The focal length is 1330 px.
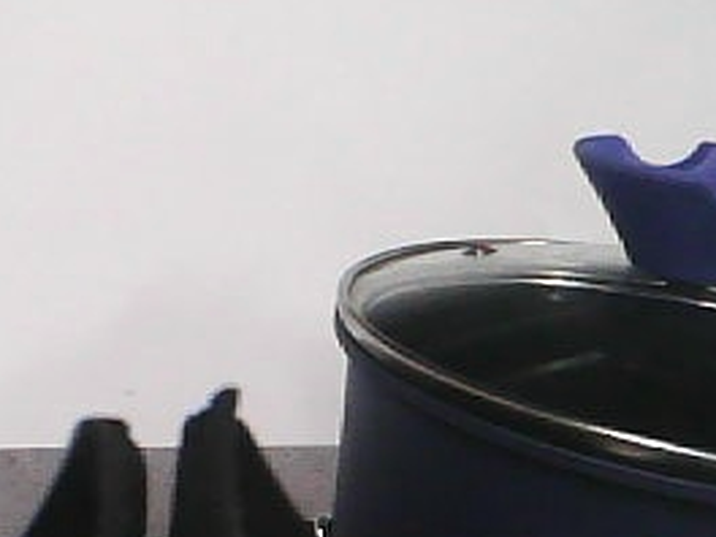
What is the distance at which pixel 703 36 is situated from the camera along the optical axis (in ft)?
2.094

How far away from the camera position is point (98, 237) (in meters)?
0.572

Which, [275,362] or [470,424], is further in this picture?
[275,362]

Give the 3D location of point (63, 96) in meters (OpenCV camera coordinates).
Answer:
(-0.123, -0.072, 0.548)

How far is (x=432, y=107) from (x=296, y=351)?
12.7 centimetres

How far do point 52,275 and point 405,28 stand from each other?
0.189 meters

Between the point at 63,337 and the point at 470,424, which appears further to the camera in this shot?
the point at 63,337

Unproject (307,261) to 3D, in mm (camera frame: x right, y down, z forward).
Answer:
(-22, -3, 609)

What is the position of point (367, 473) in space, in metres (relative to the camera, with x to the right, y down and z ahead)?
(0.002, 0.050, 0.338)

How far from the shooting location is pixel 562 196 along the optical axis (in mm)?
638

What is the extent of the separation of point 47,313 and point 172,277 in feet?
0.187

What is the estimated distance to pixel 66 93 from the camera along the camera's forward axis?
21.57 inches

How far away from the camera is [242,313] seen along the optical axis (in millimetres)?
607

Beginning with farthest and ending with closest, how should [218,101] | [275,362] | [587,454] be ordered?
1. [275,362]
2. [218,101]
3. [587,454]

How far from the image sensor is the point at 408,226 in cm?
61.9

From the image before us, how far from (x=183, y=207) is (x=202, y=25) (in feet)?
0.264

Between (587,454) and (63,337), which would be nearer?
(587,454)

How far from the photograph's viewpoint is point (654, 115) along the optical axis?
64.2 centimetres

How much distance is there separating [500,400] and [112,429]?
0.188m

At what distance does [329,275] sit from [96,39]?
6.04 inches

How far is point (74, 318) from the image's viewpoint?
0.580 m

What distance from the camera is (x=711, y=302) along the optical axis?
34.2 centimetres

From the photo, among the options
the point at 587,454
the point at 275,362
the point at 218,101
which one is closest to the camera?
the point at 587,454
